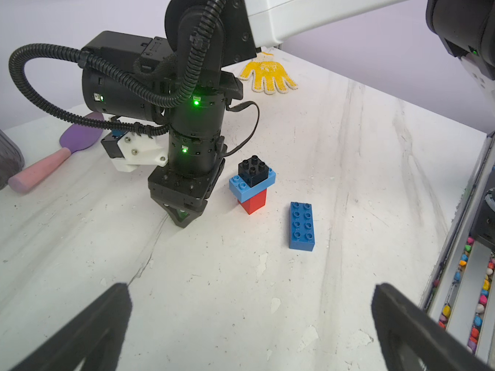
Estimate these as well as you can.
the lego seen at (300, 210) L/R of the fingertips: Right.
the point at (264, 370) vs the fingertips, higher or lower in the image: Lower.
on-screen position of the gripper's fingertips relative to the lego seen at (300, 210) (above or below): Below.
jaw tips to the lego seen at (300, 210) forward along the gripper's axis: 9.5 inches.
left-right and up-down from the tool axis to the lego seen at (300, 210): Right by 2.7 inches, down by 5.9 inches.
